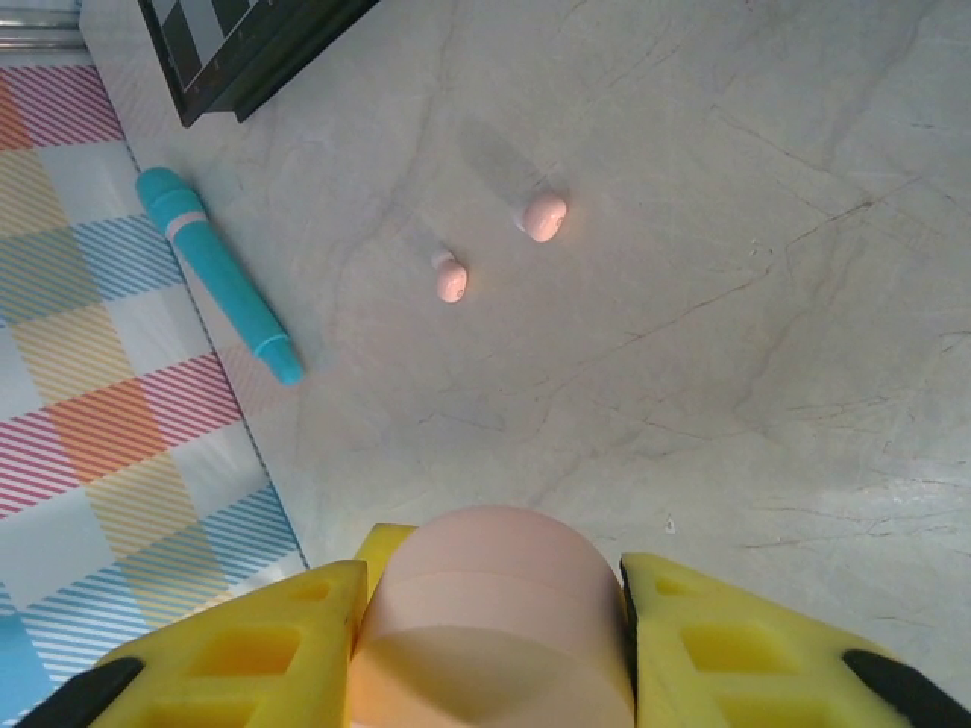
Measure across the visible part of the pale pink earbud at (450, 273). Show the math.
Real size ≈ 2.6 cm
Endpoints: (447, 253), (455, 302)
Size in the image = √((455 − 447)² + (302 − 253)²) = 50 px
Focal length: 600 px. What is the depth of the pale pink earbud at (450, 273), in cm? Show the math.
Depth = focal length × real size ÷ size in the image = 600 × 2.6 ÷ 50 = 31.2 cm
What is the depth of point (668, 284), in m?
0.233
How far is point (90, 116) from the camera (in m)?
0.666
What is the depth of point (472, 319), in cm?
32.6
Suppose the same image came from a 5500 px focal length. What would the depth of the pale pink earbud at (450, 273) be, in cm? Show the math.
Depth = focal length × real size ÷ size in the image = 5500 × 2.6 ÷ 50 = 286.0 cm
